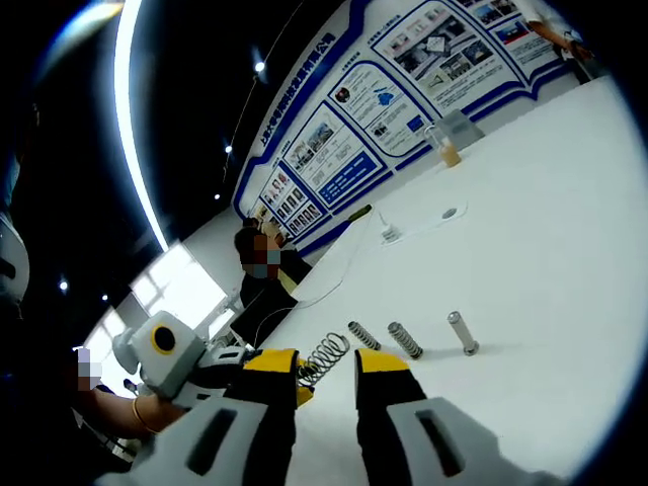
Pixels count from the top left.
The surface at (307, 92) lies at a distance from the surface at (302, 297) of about 2.4 meters.
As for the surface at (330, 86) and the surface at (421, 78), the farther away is the surface at (330, 86).
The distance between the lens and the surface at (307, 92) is 2.0 meters.
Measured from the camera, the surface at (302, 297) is 0.7 meters away.
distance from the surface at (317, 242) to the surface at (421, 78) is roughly 3.1 meters
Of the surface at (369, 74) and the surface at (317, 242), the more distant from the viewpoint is the surface at (317, 242).
